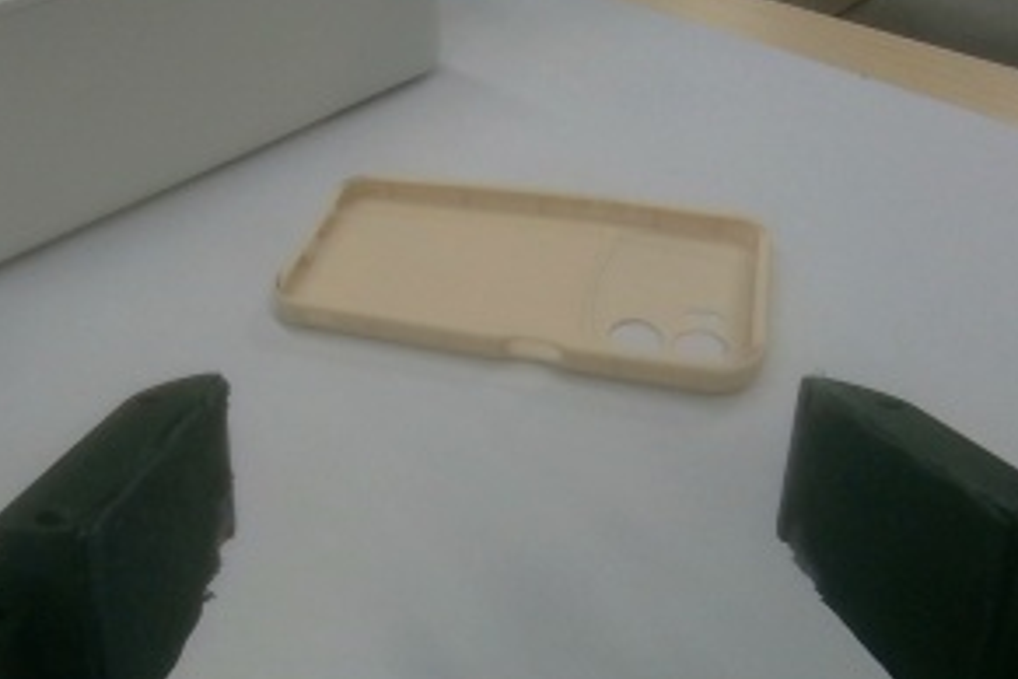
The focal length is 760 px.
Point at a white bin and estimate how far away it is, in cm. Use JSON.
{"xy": [82, 68], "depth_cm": 28.1}
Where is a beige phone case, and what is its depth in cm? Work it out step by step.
Position in the image: (536, 274)
Opposite edges: (302, 245), (769, 312)
Apparent span = √((769 − 302)² + (312 − 245)²) = 472 px
Real span ≈ 17.1 cm
Distance = focal length × real span ÷ apparent span = 760 × 17.1 ÷ 472 = 27.5 cm
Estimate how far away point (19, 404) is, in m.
0.26
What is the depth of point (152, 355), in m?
0.27
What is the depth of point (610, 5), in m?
0.43
